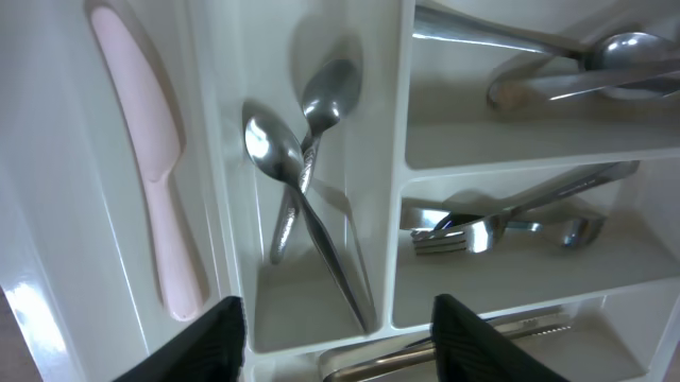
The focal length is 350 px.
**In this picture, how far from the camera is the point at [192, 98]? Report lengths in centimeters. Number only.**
18

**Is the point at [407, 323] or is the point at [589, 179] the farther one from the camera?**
point at [589, 179]

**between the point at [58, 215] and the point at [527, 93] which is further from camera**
point at [527, 93]

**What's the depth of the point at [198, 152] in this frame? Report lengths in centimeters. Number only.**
19

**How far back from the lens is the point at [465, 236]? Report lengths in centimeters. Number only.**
23

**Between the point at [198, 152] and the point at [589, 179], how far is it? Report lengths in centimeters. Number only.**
27

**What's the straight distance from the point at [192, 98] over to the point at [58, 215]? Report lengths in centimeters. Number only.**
8

